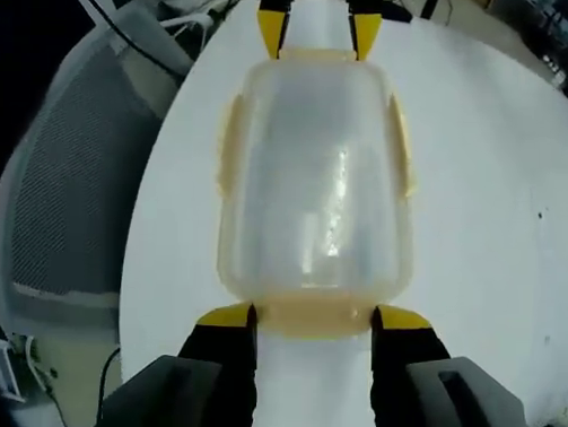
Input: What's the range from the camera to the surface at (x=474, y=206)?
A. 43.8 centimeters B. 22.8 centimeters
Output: B. 22.8 centimeters
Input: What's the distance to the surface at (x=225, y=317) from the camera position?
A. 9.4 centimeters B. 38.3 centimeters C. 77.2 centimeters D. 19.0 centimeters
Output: A. 9.4 centimeters
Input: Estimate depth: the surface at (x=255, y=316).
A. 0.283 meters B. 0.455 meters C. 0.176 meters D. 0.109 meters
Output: D. 0.109 meters
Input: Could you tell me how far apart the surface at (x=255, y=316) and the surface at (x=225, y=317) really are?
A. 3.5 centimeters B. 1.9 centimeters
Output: B. 1.9 centimeters
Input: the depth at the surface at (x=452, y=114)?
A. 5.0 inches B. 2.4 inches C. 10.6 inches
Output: C. 10.6 inches
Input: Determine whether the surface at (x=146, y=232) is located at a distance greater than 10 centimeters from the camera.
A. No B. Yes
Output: B. Yes
